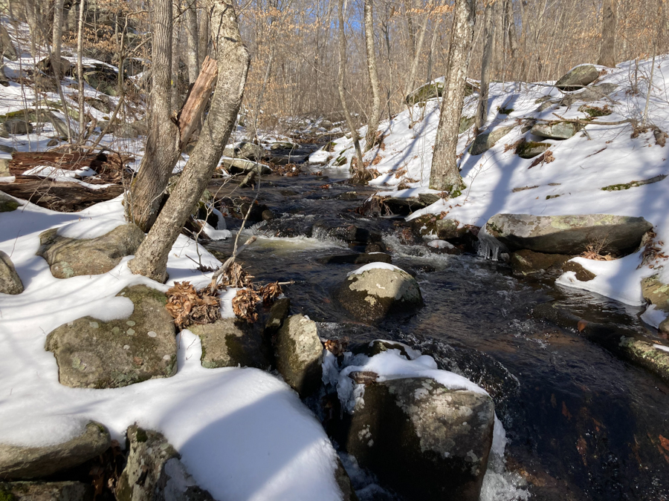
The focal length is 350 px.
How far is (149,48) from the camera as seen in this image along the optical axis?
12.1 metres

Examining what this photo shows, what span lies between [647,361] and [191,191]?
5.08 m

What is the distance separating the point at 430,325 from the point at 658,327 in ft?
9.14

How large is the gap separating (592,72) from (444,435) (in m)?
13.5

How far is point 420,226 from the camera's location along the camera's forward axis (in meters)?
8.49

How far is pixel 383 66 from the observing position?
2412 cm

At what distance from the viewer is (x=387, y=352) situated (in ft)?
12.1

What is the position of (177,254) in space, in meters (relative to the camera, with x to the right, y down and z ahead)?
(-2.14, 0.06, 4.83)

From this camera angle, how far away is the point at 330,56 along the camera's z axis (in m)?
38.8

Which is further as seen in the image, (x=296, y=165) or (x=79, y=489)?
(x=296, y=165)

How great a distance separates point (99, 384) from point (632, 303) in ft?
21.5

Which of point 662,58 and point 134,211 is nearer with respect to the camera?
point 134,211

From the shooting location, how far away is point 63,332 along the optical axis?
3.00 m

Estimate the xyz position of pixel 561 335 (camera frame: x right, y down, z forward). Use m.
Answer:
(2.88, 1.07, 4.48)

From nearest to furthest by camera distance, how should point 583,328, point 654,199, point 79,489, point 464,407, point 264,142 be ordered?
point 79,489 < point 464,407 < point 583,328 < point 654,199 < point 264,142

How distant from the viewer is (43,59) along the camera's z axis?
1305 centimetres

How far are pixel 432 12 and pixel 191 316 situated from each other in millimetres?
13962

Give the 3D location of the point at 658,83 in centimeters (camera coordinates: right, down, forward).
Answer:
(912, -470, 995)

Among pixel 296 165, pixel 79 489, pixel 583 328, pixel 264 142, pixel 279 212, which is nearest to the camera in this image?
pixel 79 489

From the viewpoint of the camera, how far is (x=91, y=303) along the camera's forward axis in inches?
132

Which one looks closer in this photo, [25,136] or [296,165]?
[25,136]

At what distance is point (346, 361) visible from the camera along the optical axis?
377cm

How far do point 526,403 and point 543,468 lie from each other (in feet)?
2.11
